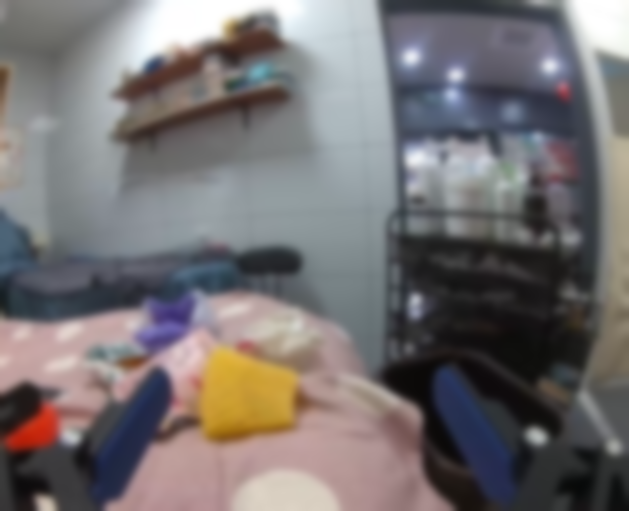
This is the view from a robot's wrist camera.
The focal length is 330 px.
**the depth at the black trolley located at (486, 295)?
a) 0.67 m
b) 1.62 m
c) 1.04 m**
a

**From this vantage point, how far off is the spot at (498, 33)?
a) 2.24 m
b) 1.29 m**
a

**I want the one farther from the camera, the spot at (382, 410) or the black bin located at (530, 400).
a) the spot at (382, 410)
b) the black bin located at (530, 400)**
b

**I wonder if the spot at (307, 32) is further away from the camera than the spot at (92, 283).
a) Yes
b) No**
a

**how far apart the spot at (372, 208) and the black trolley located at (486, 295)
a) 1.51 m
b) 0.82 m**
b

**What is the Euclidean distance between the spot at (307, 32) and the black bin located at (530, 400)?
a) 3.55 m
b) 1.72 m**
b

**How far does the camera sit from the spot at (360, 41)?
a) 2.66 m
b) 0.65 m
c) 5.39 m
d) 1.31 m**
d

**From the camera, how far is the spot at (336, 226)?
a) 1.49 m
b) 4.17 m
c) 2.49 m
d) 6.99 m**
a

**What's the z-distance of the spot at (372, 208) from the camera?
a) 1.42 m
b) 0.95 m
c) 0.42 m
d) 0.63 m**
a

